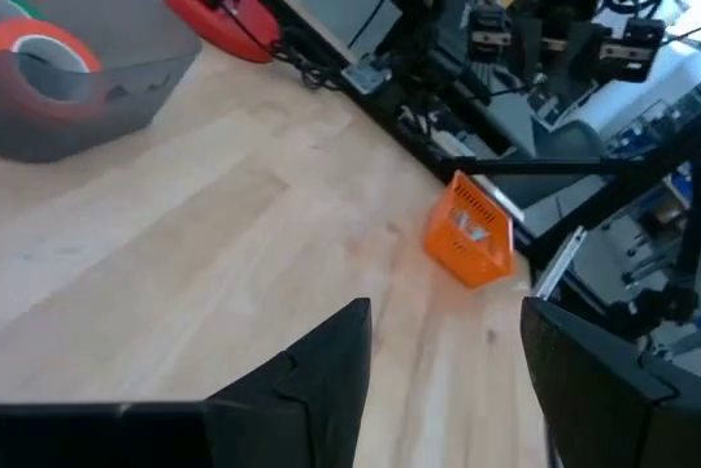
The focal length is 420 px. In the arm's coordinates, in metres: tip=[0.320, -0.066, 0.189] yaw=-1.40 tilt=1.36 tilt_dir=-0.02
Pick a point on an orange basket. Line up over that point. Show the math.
Orange basket: pixel (467, 241)
Going straight down, the gripper lands: below the picture
Error right in the picture ≈ 0.190 m
Error up in the picture ≈ 0.321 m
Picture right, in the arm's axes = (cos(yaw), sin(yaw)) = (cos(-1.40), sin(-1.40)) = (0.170, -0.985)
Picture up, in the arm's axes = (-sin(yaw), cos(yaw)) = (0.985, 0.170)
Move = error right × picture right + error up × picture up = 0.190 × (0.170, -0.985) + 0.321 × (0.985, 0.170) = (0.348, -0.133) m
Goal = tip + move = (0.320, -0.066) + (0.348, -0.133) = (0.668, -0.199) m
Distance to move = √(0.348² + (-0.133)²) = 0.373 m
Lined up before moving (within 0.02 m)? 0.373 ≥ 0.02, so no
